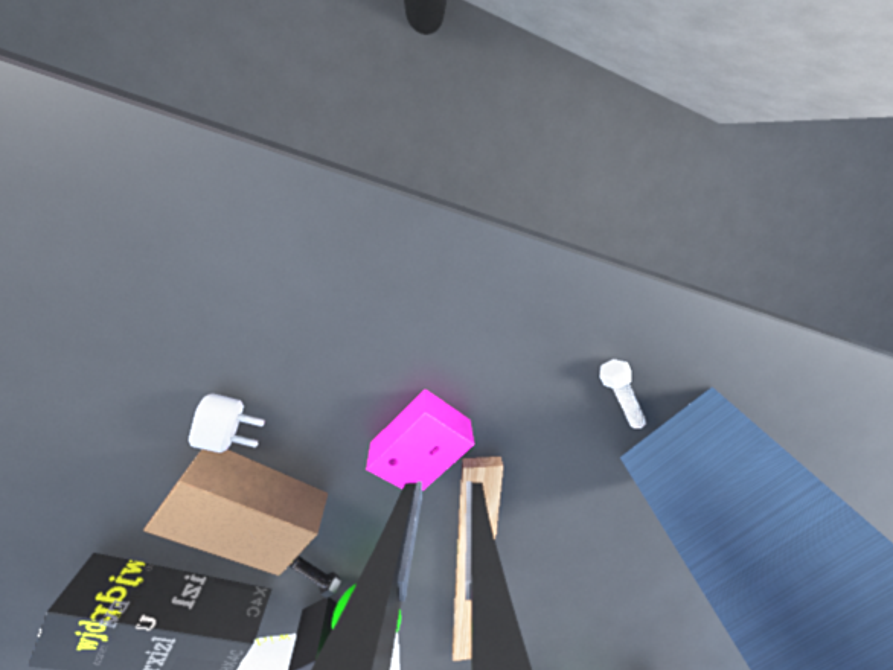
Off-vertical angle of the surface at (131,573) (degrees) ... 0 deg
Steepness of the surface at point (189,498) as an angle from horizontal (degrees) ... 0 deg
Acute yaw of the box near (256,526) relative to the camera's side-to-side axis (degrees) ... 38 deg
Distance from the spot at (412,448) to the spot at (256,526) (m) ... 0.12 m
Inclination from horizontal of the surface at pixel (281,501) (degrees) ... 90 deg
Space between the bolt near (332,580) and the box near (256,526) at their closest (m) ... 0.02 m
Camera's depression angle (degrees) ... 62 deg
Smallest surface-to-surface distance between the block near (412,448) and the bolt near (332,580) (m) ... 0.13 m
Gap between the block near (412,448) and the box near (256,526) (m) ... 0.06 m
